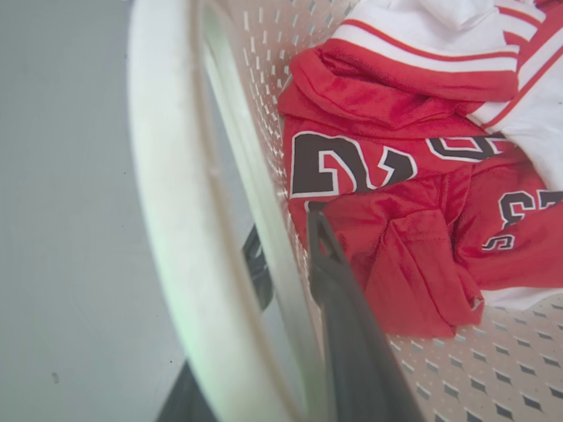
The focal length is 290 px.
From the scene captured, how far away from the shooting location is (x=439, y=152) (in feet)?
0.588

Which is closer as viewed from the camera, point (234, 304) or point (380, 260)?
point (234, 304)

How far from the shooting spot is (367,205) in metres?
0.187

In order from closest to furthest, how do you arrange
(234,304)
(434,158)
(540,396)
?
1. (234,304)
2. (540,396)
3. (434,158)

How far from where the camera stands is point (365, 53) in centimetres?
16.1

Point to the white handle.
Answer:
[170, 174]

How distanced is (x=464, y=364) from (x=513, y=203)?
0.096 m

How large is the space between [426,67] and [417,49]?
0.039ft

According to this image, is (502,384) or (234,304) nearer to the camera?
(234,304)

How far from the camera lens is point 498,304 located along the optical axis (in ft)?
0.578

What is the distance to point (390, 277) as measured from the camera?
0.578ft

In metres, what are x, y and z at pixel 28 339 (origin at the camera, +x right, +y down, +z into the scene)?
(-0.195, 0.099, 0.229)

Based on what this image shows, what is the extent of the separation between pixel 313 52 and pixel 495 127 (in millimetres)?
118

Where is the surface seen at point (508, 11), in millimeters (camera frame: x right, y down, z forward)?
(127, -113, 147)

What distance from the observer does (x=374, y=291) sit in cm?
17.8

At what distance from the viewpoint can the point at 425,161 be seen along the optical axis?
0.181 meters

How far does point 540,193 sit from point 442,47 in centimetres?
10.2

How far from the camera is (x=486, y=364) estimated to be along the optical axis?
0.150 m
